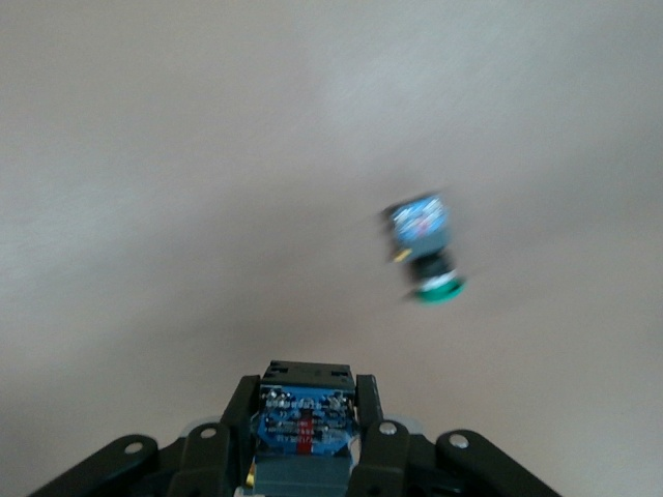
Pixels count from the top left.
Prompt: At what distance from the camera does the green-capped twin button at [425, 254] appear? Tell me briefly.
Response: Around 11.7 inches.

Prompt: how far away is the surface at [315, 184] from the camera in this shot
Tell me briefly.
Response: Roughly 12.1 inches.

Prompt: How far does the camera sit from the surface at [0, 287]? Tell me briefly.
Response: Estimated at 13.0 inches.

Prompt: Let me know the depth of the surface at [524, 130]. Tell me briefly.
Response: I'd estimate 11.7 inches.

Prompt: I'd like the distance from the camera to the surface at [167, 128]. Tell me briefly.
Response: 11.7 inches, roughly.

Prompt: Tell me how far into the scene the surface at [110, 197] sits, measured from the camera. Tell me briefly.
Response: That's 12.2 inches.

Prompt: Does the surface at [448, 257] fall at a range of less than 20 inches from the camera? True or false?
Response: True.

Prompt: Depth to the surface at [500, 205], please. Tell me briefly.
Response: Roughly 12.2 inches from the viewpoint.

